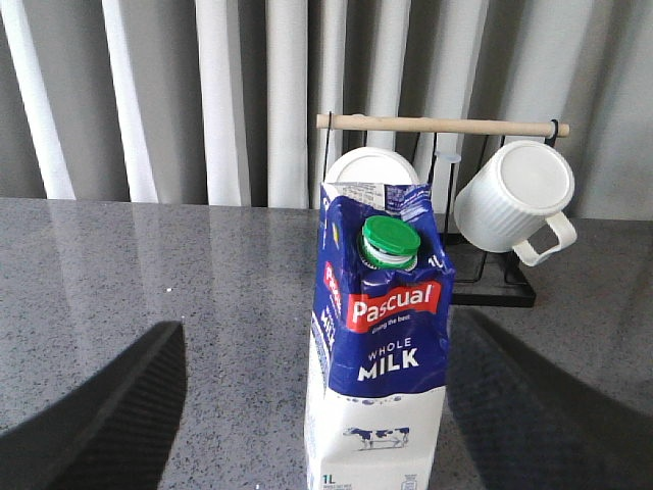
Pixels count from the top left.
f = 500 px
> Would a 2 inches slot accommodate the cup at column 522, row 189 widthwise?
no
